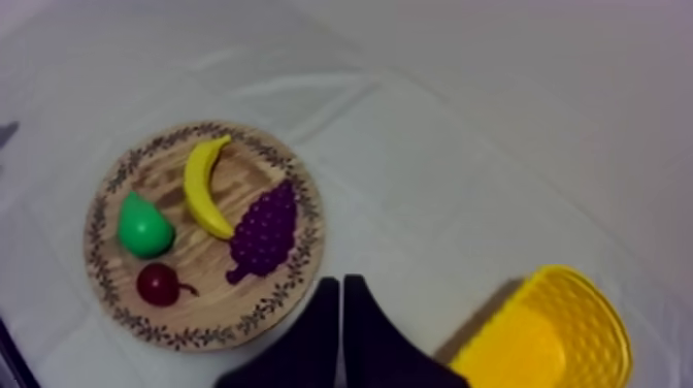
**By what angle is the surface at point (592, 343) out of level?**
approximately 79°

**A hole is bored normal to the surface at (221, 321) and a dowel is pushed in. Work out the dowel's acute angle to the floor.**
approximately 82°

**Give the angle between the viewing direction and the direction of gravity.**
approximately 29°

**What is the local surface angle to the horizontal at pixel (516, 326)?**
approximately 5°

